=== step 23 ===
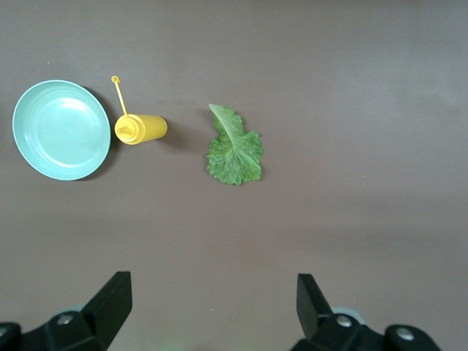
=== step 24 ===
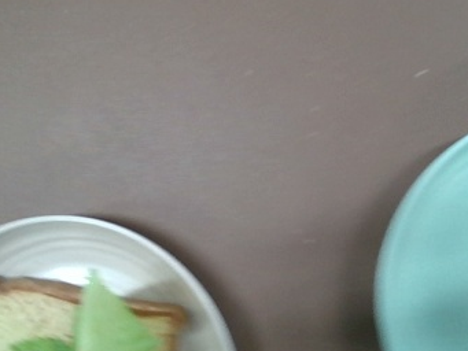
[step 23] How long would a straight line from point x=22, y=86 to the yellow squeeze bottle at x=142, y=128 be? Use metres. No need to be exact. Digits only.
0.33
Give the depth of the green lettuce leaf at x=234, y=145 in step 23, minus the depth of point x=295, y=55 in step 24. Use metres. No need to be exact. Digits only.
0.25
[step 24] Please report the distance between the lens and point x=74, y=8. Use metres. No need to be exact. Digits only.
0.32
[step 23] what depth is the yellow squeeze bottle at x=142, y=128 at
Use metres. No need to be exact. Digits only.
0.44
